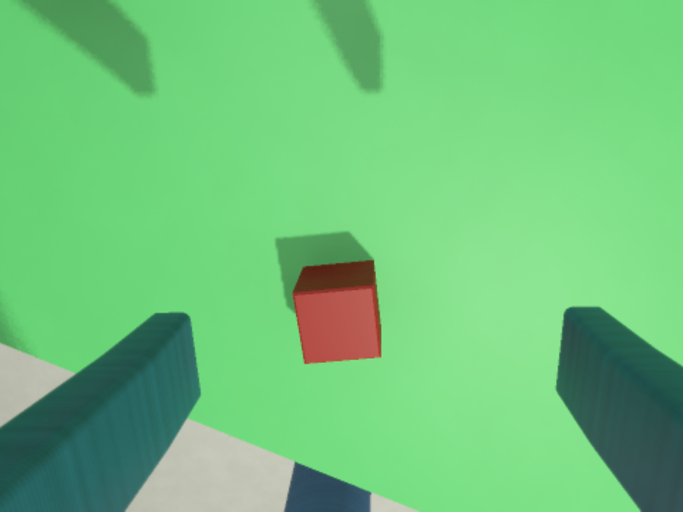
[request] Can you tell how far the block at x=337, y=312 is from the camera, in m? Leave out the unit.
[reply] 0.227
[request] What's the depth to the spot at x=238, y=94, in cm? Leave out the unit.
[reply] 23.6
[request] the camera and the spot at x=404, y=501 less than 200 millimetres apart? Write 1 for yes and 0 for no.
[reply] 0
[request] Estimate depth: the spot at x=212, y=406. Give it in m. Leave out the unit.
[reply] 0.294
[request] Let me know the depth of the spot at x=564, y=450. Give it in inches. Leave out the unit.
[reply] 11.4
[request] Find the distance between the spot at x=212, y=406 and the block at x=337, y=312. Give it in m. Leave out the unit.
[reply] 0.117
